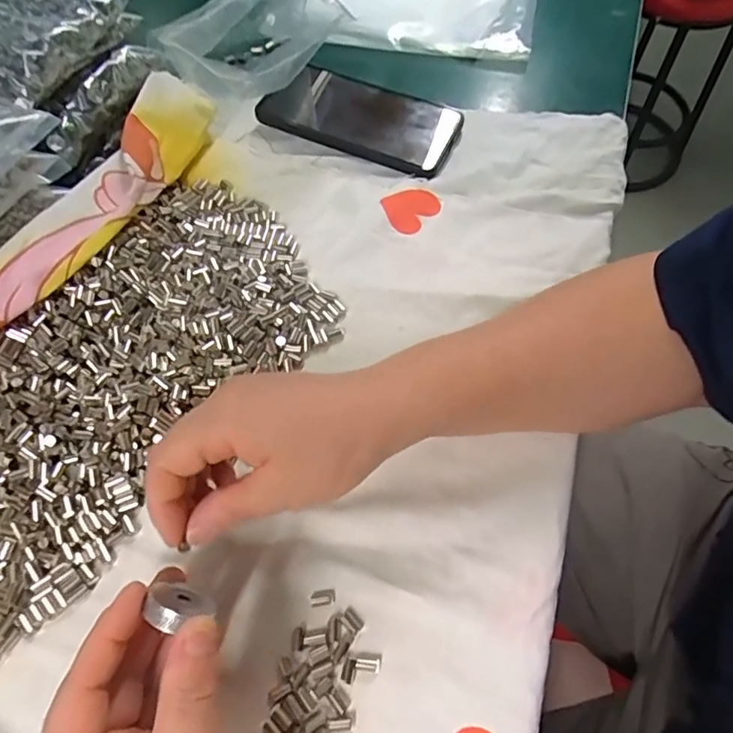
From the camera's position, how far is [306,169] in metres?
0.435

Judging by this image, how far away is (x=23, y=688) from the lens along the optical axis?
25.8 centimetres

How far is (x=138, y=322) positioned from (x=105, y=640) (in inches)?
7.84

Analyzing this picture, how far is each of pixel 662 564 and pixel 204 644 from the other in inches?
14.91

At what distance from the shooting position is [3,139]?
32.8cm

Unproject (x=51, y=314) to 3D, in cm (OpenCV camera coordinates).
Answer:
(-19.7, -3.2, 33.6)

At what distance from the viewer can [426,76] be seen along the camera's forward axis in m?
0.497

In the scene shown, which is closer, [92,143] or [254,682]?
[254,682]

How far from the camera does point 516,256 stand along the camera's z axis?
1.256 ft

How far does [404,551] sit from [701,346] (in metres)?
0.184

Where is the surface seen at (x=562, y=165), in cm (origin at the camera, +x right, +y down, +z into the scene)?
(15.5, -15.9, 42.7)

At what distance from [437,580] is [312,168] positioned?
32.2 cm

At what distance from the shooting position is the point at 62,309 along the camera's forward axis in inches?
13.32

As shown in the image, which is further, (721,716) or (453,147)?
(453,147)

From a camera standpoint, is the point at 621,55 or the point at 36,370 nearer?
the point at 36,370

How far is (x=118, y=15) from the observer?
0.411 m

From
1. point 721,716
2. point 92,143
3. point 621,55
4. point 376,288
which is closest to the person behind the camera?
point 721,716

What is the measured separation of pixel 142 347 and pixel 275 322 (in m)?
0.083

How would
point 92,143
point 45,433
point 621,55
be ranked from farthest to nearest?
1. point 621,55
2. point 92,143
3. point 45,433

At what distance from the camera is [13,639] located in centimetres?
26.7

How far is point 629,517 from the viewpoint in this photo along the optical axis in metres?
0.447

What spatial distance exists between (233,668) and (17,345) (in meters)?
0.224

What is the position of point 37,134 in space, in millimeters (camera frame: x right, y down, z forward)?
(-204, -144, 334)
